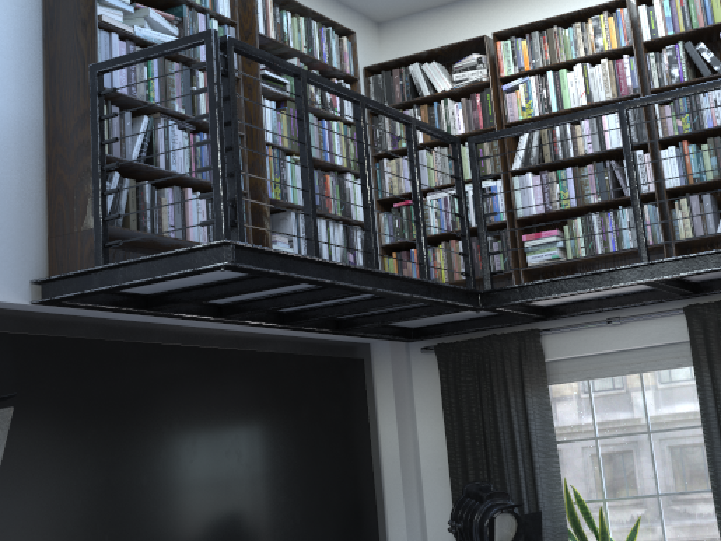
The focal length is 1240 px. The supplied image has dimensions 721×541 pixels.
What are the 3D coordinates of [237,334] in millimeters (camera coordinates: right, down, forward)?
(-618, 315, 6384)

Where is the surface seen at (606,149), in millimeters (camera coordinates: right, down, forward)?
(1391, -680, 6915)

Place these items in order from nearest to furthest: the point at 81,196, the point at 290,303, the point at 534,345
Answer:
the point at 81,196 → the point at 290,303 → the point at 534,345

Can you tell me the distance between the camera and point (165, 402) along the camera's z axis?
5829mm

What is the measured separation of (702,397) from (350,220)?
212 centimetres

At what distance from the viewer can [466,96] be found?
7564 mm

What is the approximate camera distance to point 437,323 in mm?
7538

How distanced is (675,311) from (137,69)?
3.26 meters

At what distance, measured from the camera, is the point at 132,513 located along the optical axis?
218 inches

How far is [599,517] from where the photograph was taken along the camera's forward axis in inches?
264

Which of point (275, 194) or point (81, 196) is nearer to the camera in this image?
point (81, 196)

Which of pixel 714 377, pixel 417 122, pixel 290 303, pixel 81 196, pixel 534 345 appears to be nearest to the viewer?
pixel 81 196

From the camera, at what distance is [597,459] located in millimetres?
7216

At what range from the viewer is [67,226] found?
508 centimetres

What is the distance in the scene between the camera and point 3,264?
4.92m

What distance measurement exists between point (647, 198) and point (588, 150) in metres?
0.43

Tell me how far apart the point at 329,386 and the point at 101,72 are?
2672 mm

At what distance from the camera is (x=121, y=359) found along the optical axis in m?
5.60

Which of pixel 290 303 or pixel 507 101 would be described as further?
pixel 507 101

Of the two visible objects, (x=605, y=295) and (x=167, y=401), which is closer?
(x=167, y=401)

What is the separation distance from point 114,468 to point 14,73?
1.72 meters

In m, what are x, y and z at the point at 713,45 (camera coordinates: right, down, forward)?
(2.02, -1.28, 6.92)

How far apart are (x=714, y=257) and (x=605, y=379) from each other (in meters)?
1.52
